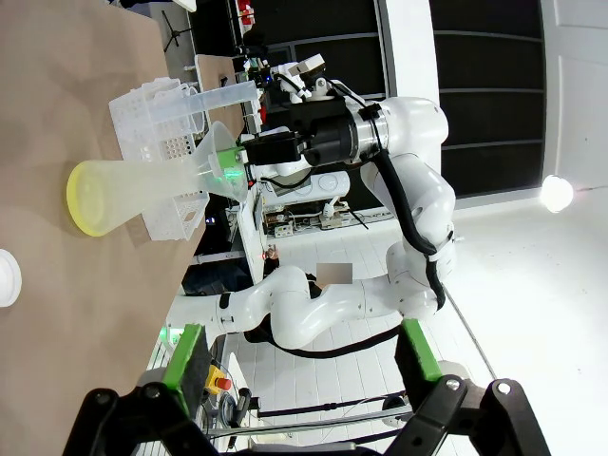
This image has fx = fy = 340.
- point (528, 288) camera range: 3.32m.
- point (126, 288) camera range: 0.48m.
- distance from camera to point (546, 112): 4.55m.
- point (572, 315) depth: 2.76m.
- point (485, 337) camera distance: 2.93m.
